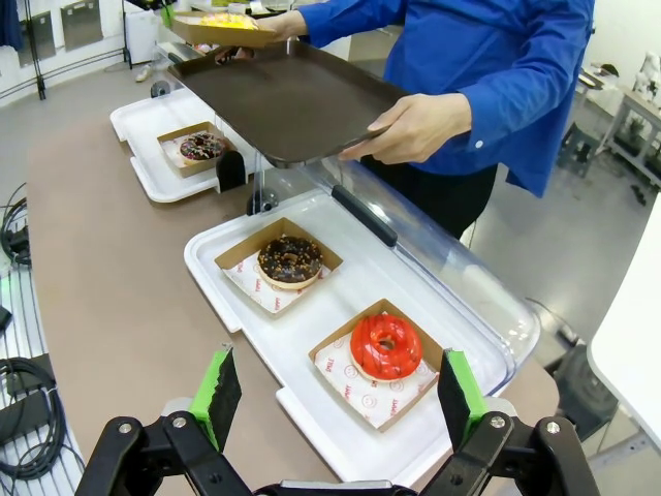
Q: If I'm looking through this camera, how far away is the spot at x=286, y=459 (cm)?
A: Depth: 37.9 cm.
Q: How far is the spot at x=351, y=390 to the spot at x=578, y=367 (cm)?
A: roughly 107.3 cm
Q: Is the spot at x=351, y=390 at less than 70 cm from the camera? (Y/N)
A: Y.
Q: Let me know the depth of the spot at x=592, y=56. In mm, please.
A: The spot at x=592, y=56 sits about 3503 mm away.
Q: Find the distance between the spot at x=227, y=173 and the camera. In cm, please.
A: The camera is 65.1 cm from the spot at x=227, y=173.
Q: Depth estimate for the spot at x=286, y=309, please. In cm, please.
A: 50.3 cm from the camera.
